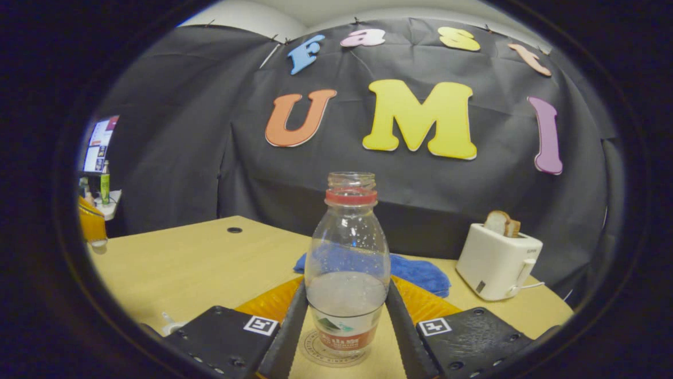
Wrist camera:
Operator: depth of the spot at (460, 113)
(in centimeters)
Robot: 43.9 cm
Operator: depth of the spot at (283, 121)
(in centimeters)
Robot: 79.6 cm
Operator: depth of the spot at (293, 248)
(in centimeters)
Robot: 51.8 cm
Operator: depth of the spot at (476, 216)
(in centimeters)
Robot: 42.0 cm
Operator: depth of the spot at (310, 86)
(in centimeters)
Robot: 75.1 cm
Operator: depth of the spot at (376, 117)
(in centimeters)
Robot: 58.5 cm
